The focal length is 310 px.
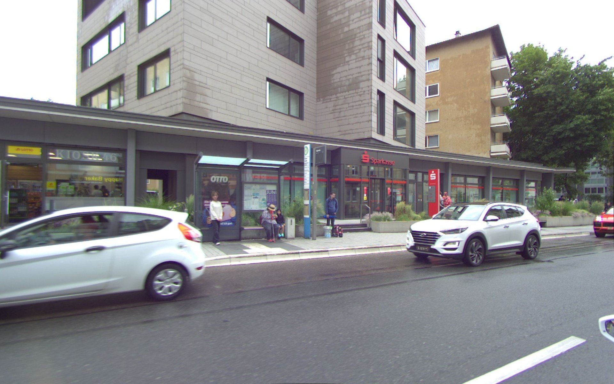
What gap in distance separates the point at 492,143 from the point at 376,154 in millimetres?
19266

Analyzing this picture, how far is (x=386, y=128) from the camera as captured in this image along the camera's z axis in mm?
21888

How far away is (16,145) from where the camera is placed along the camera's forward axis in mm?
11684

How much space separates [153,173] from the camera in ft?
69.2

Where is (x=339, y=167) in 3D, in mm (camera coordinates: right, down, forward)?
(1664, -1404, 17463)

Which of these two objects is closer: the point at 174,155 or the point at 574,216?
the point at 174,155

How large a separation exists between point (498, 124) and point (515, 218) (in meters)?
27.0

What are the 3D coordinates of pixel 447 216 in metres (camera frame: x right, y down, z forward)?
(3.89, 0.59, 8.86)

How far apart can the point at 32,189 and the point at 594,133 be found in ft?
157

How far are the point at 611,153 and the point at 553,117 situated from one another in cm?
967

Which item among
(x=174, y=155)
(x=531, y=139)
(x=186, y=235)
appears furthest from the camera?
(x=531, y=139)

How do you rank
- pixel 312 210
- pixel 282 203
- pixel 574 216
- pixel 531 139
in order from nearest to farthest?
pixel 312 210 → pixel 282 203 → pixel 574 216 → pixel 531 139

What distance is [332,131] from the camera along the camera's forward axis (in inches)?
846

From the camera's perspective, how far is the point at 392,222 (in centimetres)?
1505

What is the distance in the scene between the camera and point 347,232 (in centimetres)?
1356

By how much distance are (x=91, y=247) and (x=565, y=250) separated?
506 inches

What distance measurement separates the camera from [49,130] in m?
11.9

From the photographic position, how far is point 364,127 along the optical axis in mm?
20066

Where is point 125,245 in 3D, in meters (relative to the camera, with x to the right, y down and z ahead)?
(-2.70, 0.72, 4.62)

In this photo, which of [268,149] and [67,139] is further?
[268,149]

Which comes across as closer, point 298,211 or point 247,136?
point 298,211

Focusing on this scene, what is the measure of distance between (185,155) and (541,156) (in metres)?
37.3

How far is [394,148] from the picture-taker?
19.5m
